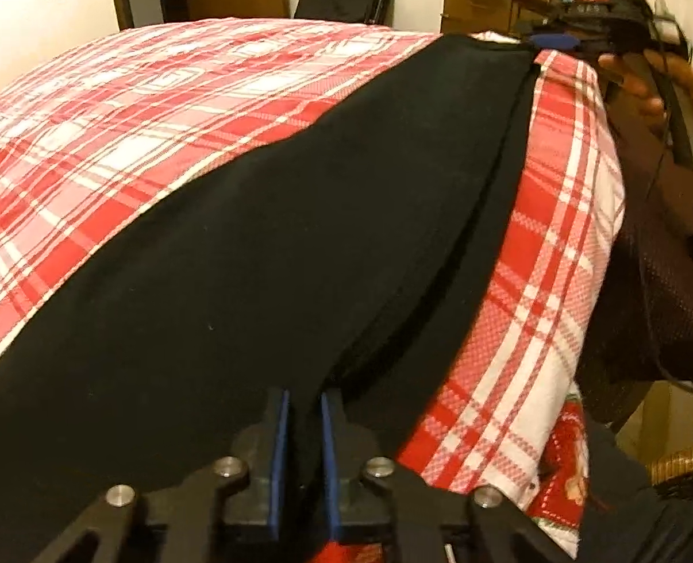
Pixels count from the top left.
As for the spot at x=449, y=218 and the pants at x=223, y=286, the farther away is the spot at x=449, y=218.
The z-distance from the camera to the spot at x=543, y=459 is 15.8 centimeters.
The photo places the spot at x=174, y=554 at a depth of 4.2 centimeters.
